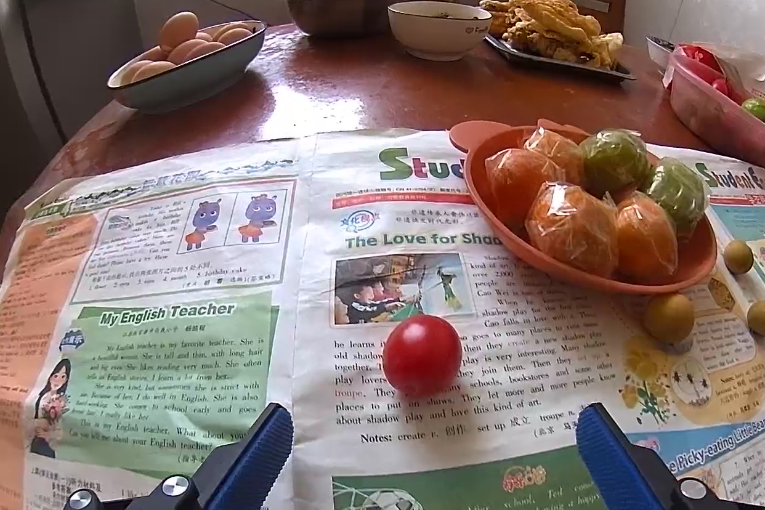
the steel bowl at x=337, y=9 observed depth (millimeters): 330
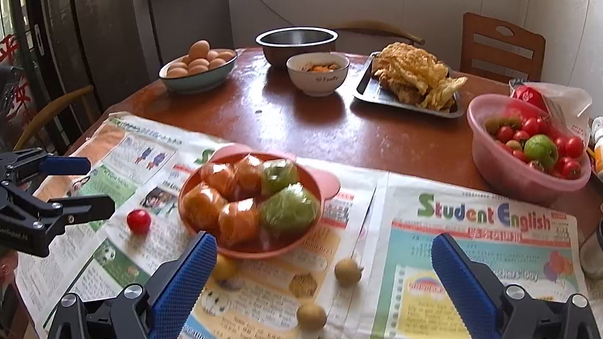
the white bowl at x=316, y=83 observed depth (millimeters): 443
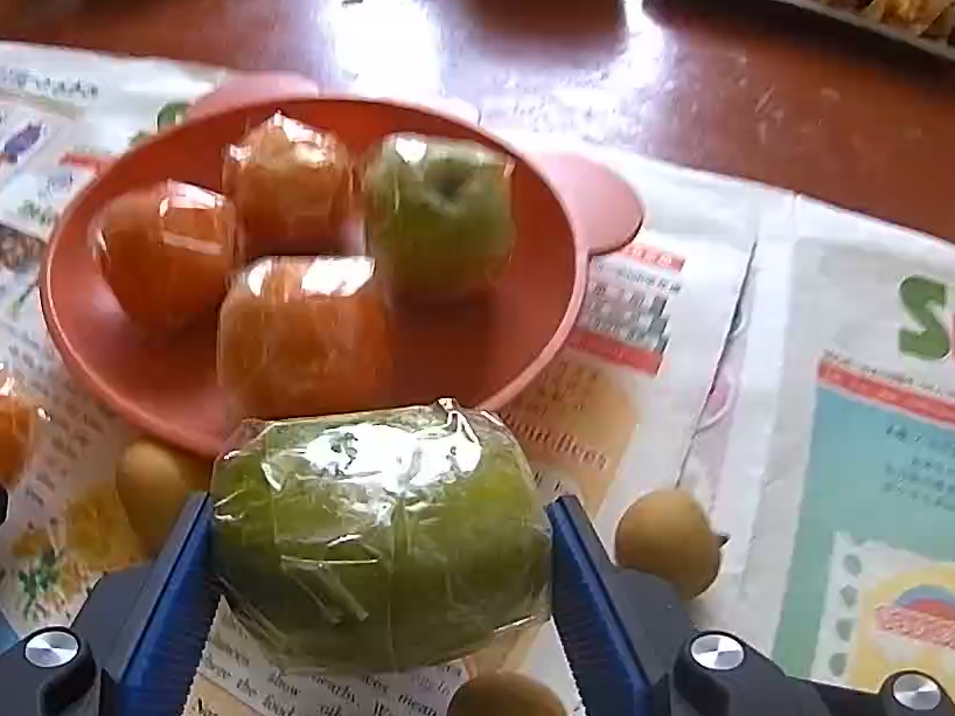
the bigger green fruit at x=368, y=542 observed depth (millimeters): 94
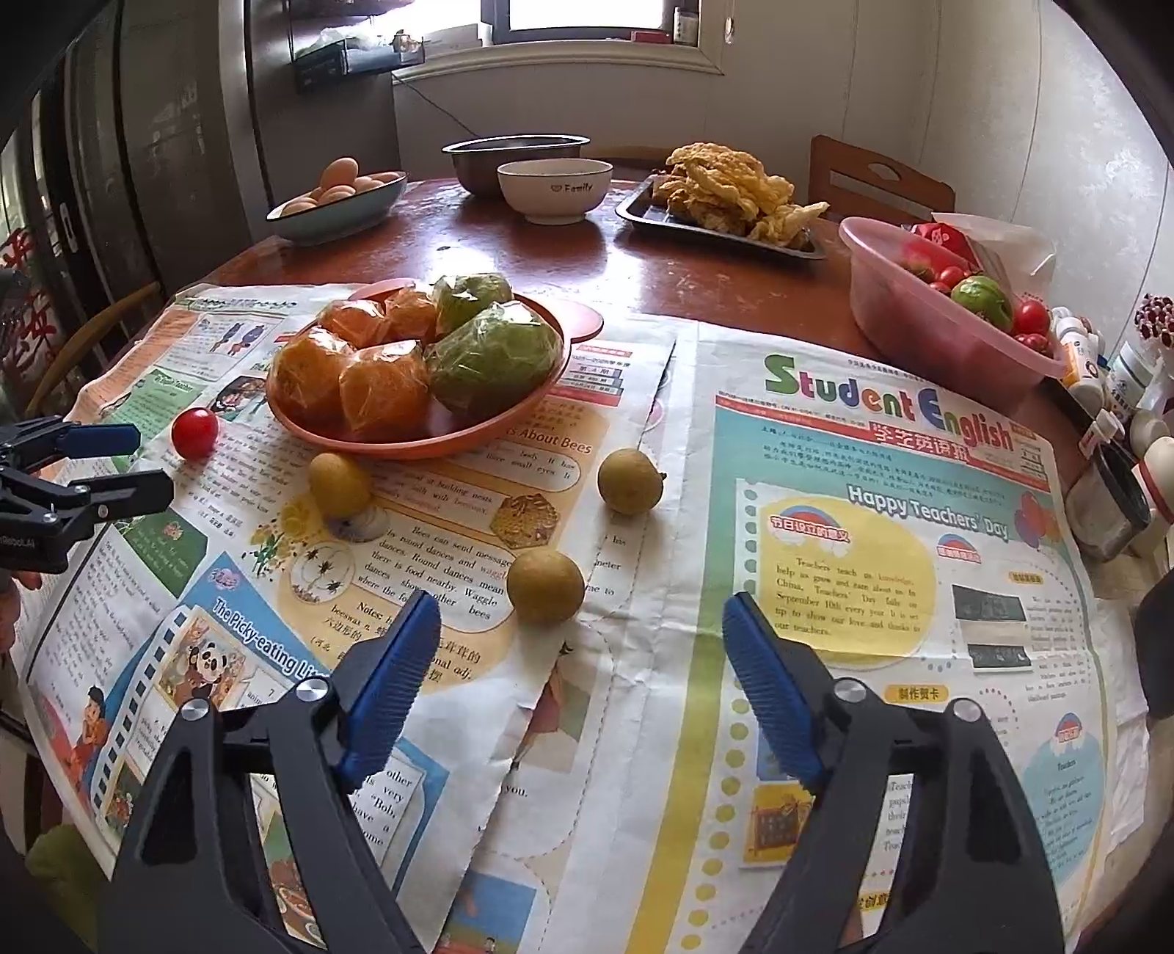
the metal bowl at x=478, y=157 observed depth (millimeters): 404
